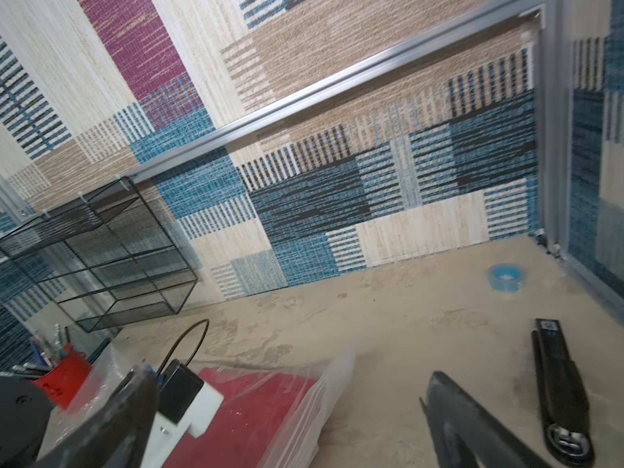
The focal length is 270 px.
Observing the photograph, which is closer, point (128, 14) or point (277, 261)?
point (128, 14)

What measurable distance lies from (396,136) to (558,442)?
46.1 centimetres

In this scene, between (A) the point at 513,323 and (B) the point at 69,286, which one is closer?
(A) the point at 513,323

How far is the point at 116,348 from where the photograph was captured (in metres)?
0.779

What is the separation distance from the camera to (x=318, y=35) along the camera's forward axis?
18.66 inches

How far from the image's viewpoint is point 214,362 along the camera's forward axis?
1.916 ft

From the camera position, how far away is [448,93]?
50.3cm

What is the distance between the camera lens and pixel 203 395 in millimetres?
208

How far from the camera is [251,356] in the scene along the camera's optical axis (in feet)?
1.859

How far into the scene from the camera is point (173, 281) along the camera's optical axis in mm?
770

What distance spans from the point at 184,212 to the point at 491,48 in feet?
2.273

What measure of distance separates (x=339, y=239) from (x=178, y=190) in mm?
408

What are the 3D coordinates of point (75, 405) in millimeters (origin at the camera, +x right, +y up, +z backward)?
(-542, -365, -586)

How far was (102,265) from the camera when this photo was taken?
776 mm

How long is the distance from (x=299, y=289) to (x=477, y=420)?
0.638 metres

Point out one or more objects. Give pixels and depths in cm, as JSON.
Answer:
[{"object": "black stapler", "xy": [561, 393], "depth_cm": 29.0}]

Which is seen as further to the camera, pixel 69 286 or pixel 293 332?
pixel 69 286

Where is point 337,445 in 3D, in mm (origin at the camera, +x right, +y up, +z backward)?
(32, -268, -374)
